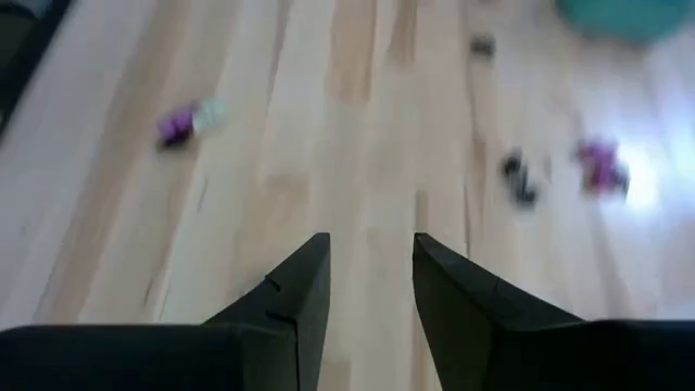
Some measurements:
Comparing pixel [454, 38] and pixel [497, 159], the smaller distance from the camera belongs to pixel [497, 159].
Looking through the camera, pixel [21, 96] is about 27.1 centimeters away.
Between pixel [67, 147] and pixel [134, 53], the object deeper in the scene is pixel [134, 53].
Looking through the camera, the purple-and-cream trinket at [186, 120] is about 26.9 centimeters away.
